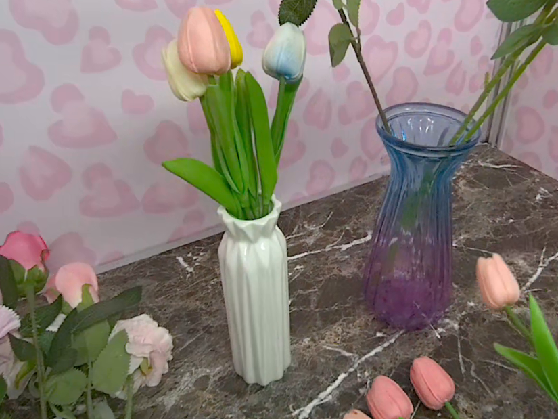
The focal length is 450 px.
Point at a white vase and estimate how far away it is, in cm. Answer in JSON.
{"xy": [250, 252], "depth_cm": 37.9}
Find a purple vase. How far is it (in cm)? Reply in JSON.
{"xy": [408, 267], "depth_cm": 47.7}
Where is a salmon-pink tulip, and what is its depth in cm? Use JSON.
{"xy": [435, 388], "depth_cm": 42.4}
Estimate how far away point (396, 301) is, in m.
0.497
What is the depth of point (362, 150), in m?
0.806
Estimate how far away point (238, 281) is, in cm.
38.9
